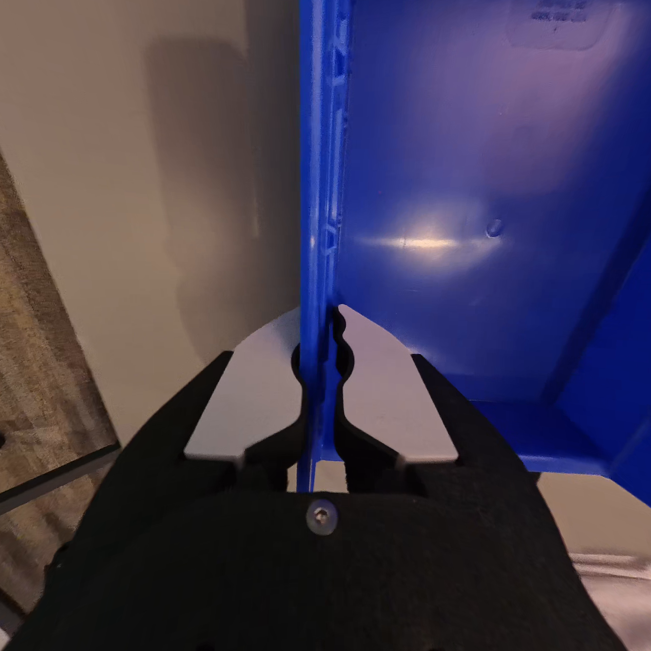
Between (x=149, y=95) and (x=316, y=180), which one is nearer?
(x=316, y=180)

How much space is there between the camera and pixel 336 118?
105 mm

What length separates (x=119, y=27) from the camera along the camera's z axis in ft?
0.423

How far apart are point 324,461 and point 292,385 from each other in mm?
208

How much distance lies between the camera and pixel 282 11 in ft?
0.411

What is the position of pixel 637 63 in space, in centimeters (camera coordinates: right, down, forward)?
(15.1, -12.6, 13.2)

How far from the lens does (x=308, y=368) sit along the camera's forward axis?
0.097 m

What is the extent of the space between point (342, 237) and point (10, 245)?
1.292 meters

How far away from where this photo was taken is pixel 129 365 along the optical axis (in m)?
0.214

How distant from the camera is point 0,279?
37.37 inches

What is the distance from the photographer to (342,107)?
12.6 centimetres

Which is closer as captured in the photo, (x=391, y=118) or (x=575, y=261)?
(x=391, y=118)

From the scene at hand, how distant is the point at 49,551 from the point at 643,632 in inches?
107.93

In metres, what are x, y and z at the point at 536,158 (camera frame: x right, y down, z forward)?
(0.115, -0.091, 0.149)

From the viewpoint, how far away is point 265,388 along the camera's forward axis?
0.081 m

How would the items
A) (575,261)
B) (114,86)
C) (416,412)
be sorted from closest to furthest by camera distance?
(416,412), (114,86), (575,261)

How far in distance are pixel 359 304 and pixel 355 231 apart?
4.8 centimetres
